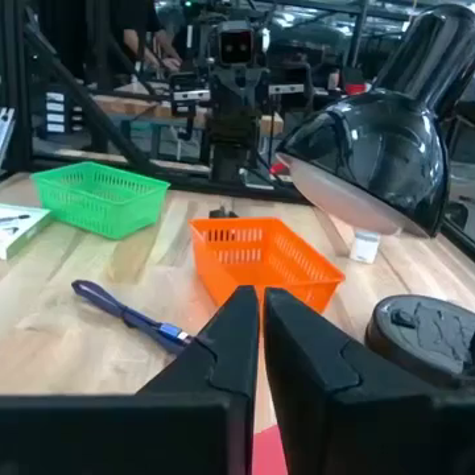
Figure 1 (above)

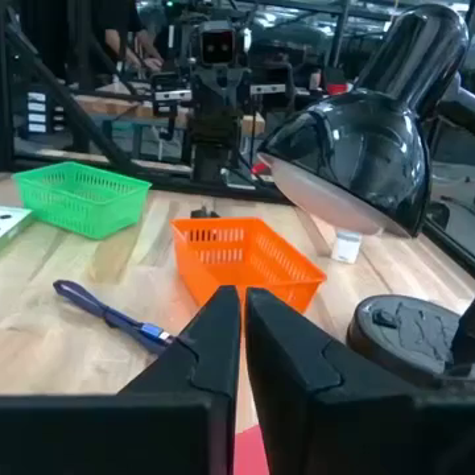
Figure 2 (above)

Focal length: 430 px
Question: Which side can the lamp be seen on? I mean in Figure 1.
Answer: right

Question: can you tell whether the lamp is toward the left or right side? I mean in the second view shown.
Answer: right

